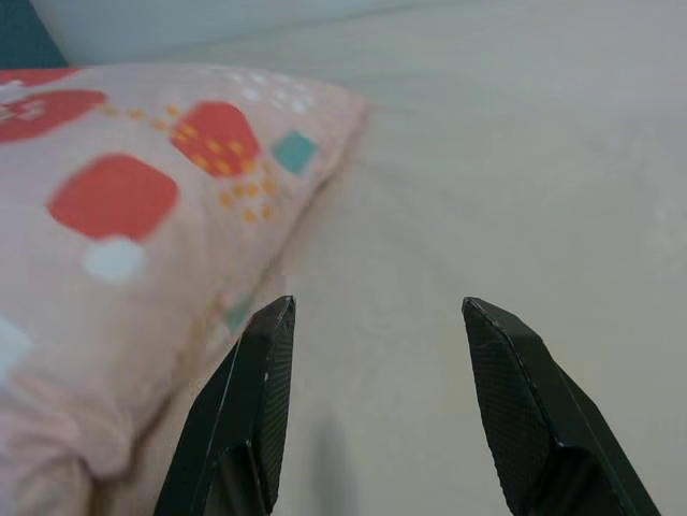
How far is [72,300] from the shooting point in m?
0.20

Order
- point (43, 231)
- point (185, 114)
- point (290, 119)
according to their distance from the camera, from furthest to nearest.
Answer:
point (290, 119)
point (185, 114)
point (43, 231)

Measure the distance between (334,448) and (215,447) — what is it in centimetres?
16.8

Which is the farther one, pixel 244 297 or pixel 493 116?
pixel 493 116

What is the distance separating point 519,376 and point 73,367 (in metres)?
0.18

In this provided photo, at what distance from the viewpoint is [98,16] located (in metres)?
0.80

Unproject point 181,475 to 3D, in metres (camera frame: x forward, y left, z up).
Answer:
(0.063, 0.025, -0.033)

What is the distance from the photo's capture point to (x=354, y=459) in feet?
0.70

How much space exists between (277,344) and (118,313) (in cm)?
15.4

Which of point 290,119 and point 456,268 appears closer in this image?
point 456,268

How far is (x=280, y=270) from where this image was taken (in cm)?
31.7

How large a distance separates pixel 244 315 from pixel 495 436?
22.8 cm

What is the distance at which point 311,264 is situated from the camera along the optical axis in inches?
12.46

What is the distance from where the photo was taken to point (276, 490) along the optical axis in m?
0.08

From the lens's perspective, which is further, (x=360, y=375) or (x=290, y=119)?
(x=290, y=119)

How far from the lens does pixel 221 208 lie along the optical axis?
28.2 centimetres

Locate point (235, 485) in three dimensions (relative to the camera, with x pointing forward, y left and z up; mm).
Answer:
(69, 18, -37)

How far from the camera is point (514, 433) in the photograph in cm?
8.0

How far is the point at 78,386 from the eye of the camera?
18.2 cm

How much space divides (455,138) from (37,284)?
0.35 meters

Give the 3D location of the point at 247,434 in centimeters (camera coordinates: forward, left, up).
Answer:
(6.8, 1.6, -2.9)

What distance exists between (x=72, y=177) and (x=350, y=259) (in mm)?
179

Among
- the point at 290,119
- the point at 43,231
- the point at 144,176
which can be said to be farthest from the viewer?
the point at 290,119
